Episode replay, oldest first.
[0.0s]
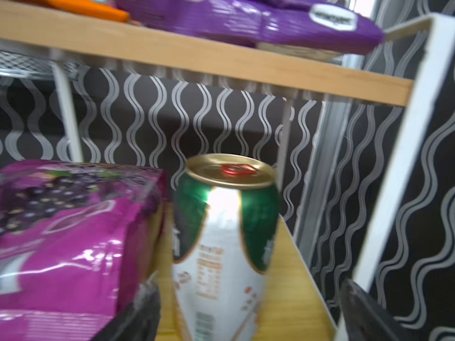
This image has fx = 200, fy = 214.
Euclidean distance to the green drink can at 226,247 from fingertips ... 2.3 centimeters
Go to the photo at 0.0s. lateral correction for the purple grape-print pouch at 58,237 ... left by 11.0 centimeters
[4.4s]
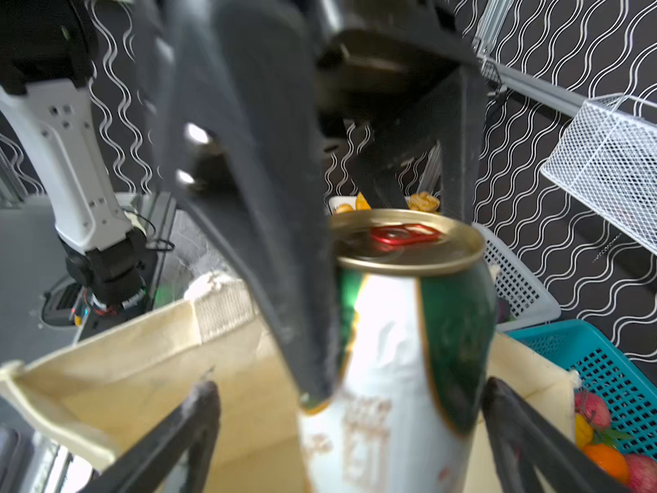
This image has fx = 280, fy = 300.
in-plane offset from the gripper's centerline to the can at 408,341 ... right by 1.4 centimeters, up by 3.8 centimeters
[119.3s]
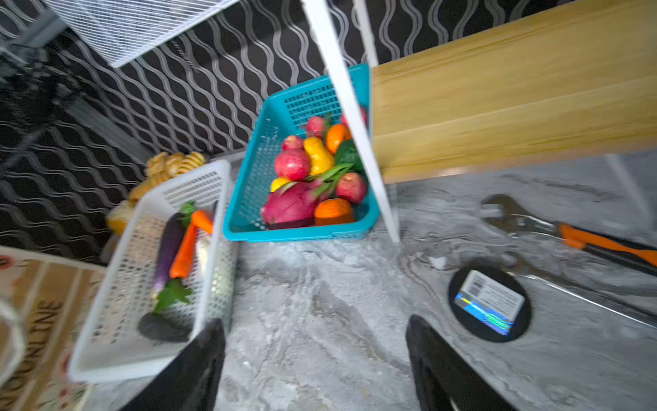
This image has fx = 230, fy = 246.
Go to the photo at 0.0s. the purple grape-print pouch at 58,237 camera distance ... 11.8 centimeters
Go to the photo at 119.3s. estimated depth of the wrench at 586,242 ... 26.8 centimeters
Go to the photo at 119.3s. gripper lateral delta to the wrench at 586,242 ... right by 31.9 centimeters
